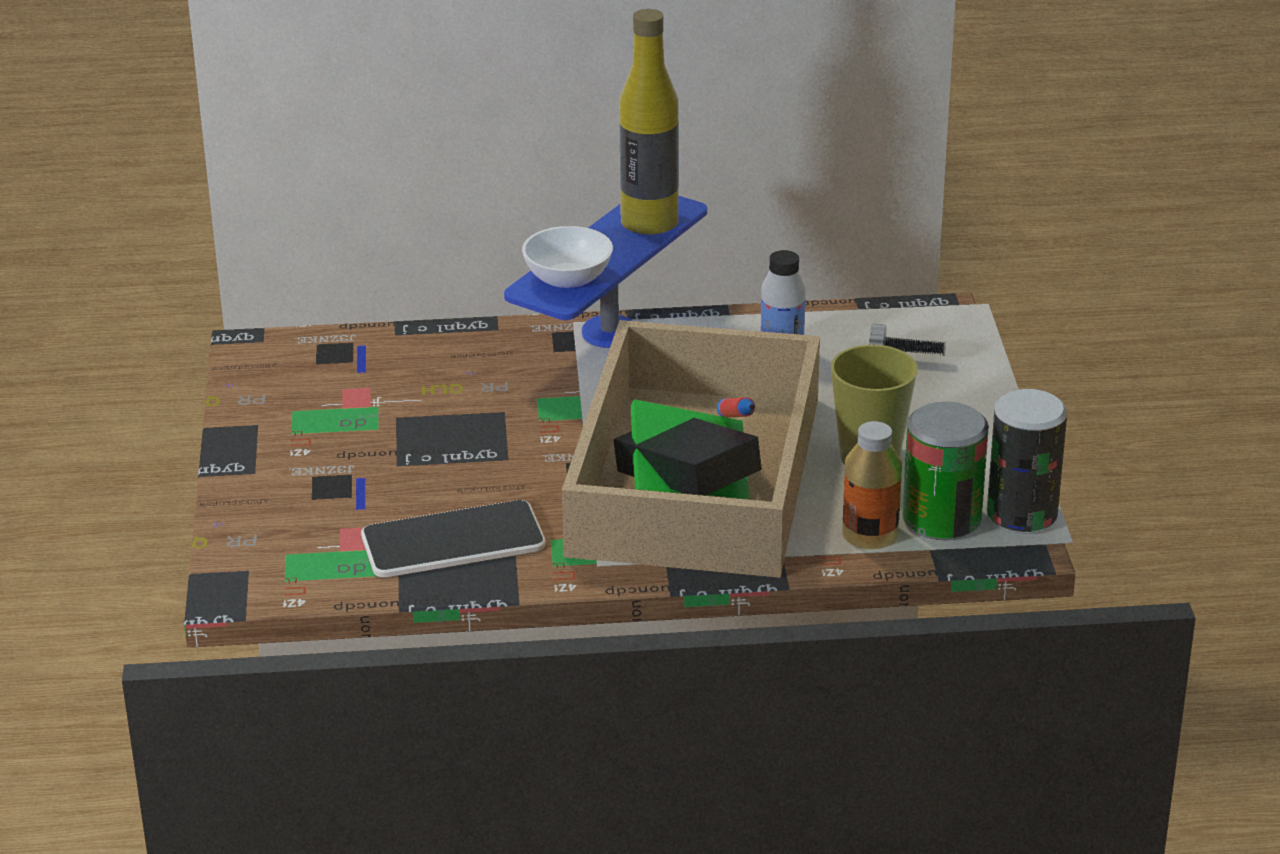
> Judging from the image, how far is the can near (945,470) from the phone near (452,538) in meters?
The distance is about 0.46 meters.
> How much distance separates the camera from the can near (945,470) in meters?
Somewhere near 2.43 meters.
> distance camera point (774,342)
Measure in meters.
Point (774,342) sits about 2.64 meters away.
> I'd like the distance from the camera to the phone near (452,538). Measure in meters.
Close to 2.47 meters.
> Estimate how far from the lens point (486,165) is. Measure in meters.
Around 2.98 meters.
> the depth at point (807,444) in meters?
2.60 meters or so.
